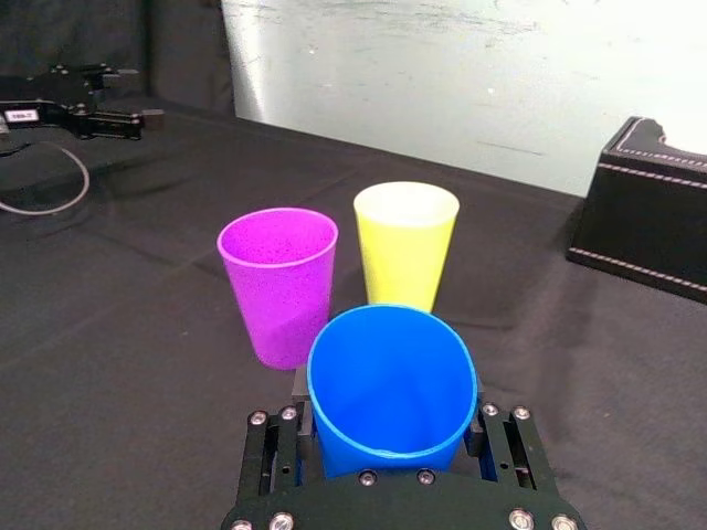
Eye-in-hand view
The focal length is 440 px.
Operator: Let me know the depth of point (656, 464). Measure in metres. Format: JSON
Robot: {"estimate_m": 0.212}
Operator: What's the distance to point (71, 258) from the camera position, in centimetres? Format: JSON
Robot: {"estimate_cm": 36.1}
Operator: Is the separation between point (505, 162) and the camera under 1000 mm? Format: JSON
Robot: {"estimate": true}
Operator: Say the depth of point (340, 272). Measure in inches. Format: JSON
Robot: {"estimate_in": 13.8}
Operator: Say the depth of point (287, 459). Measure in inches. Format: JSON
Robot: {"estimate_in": 5.7}
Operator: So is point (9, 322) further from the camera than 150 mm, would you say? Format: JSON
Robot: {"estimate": true}
